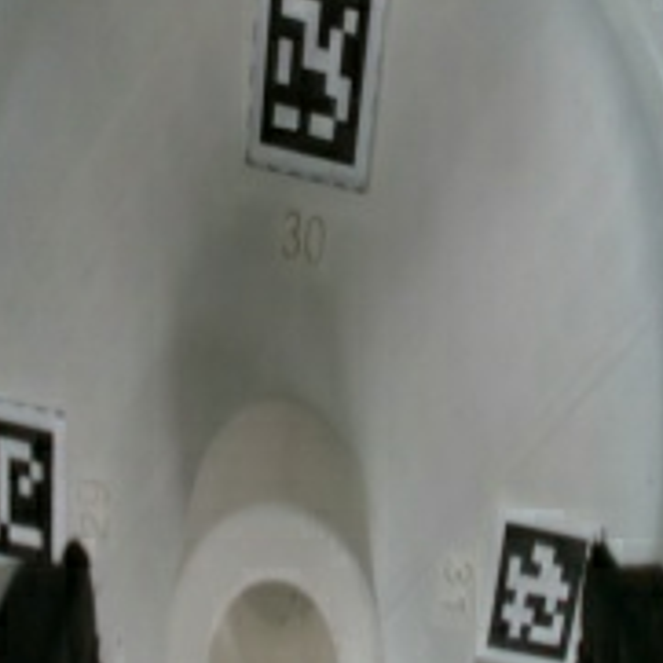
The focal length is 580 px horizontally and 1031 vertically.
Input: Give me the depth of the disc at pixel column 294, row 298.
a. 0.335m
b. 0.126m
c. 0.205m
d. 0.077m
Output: b. 0.126m
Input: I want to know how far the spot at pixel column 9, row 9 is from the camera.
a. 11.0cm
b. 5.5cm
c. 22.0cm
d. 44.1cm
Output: a. 11.0cm
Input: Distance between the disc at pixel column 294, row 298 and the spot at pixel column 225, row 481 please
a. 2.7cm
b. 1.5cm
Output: a. 2.7cm
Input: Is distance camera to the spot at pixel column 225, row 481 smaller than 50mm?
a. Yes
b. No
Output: b. No
